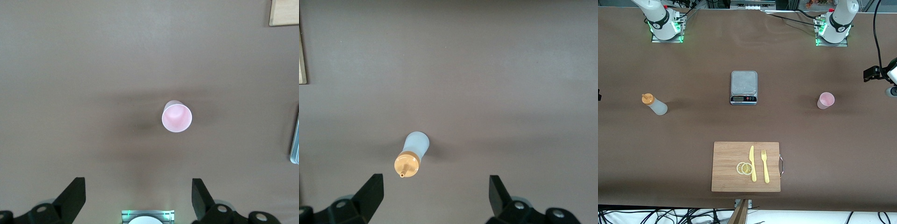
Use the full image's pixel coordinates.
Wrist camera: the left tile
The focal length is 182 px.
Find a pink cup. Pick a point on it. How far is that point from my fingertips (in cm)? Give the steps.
Where the fingertips would meet: at (139, 182), depth ≈ 16.4 cm
Pink cup: at (177, 117), depth ≈ 53.0 cm
Ahead = object depth - fingertip depth = 53.0 - 16.4 = 36.6 cm
Right of the fingertips ≈ 8.7 cm
Down from the fingertips ≈ -5.2 cm
Distance = √(ahead² + right² + down²) = √(36.6² + 8.7² + (-5.2)²) = 38.0 cm
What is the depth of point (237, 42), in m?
0.478
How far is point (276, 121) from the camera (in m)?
0.545
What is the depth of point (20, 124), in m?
0.570
